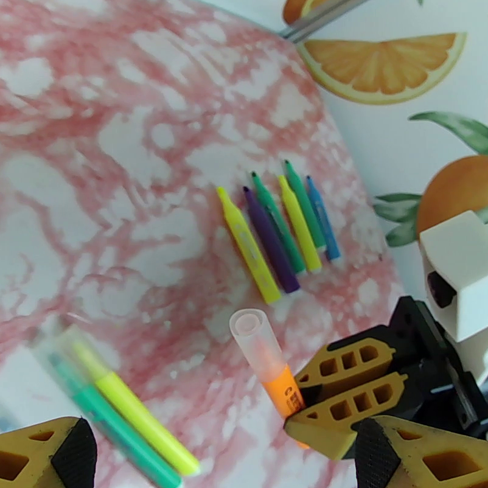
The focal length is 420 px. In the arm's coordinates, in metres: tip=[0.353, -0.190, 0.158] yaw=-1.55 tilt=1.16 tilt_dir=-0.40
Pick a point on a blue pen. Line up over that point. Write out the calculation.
Blue pen: at (332, 250)
Going straight down, the gripper lands at: (12, 424)
Error right in the image: about 0.352 m
Error up in the image: about 0.229 m
Image right, in the arm's axes = (cos(yaw), sin(yaw)) = (cos(-1.55), sin(-1.55)) = (0.021, -1.000)
Image up, in the arm's axes = (-sin(yaw), cos(yaw)) = (1.000, 0.021)
Move = error right * image right + error up * image up = 0.352 * (0.021, -1.000) + 0.229 * (1.000, 0.021) = (0.236, -0.347) m
Goal = tip + move = (0.353, -0.190) + (0.236, -0.347) = (0.589, -0.537) m
Distance to move = sqrt(0.236^2 + (-0.347)^2) = 0.420 m
Lined up to begin with (within 0.02 m)? 0.420 >= 0.02, so no
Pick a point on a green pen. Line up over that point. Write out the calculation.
Green pen: at (261, 193)
Going straight down, the gripper lands at: (12, 424)
Error right in the image: about 0.216 m
Error up in the image: about 0.249 m
Image right, in the arm's axes = (cos(yaw), sin(yaw)) = (cos(-1.55), sin(-1.55)) = (0.021, -1.000)
Image up, in the arm's axes = (-sin(yaw), cos(yaw)) = (1.000, 0.021)
Move = error right * image right + error up * image up = 0.216 * (0.021, -1.000) + 0.249 * (1.000, 0.021) = (0.254, -0.211) m
Goal = tip + move = (0.353, -0.190) + (0.254, -0.211) = (0.607, -0.401) m
Distance to move = sqrt(0.254^2 + (-0.211)^2) = 0.330 m
Lined up to begin with (within 0.02 m)? 0.330 >= 0.02, so no
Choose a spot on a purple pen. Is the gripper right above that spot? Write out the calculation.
Purple pen: at (270, 241)
Going straight down, the gripper lands at: (12, 424)
Error right in the image: about 0.223 m
Error up in the image: about 0.193 m
Image right, in the arm's axes = (cos(yaw), sin(yaw)) = (cos(-1.55), sin(-1.55)) = (0.021, -1.000)
Image up, in the arm's axes = (-sin(yaw), cos(yaw)) = (1.000, 0.021)
Move = error right * image right + error up * image up = 0.223 * (0.021, -1.000) + 0.193 * (1.000, 0.021) = (0.198, -0.219) m
Goal = tip + move = (0.353, -0.190) + (0.198, -0.219) = (0.551, -0.409) m
Distance to move = sqrt(0.198^2 + (-0.219)^2) = 0.295 m
Lined up (within 0.02 m)? 0.295 >= 0.02, so no
